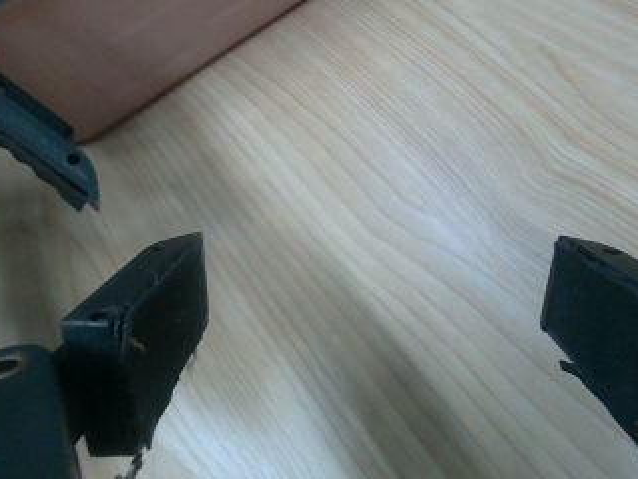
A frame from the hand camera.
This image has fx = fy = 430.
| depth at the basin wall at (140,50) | 0.209 m. |
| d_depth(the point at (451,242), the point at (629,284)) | 0.090 m. |
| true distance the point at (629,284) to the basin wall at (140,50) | 0.218 m. |
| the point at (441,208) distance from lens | 0.168 m. |
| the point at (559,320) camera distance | 0.088 m. |
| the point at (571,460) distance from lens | 0.122 m. |
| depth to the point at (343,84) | 0.209 m. |
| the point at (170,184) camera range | 0.205 m. |
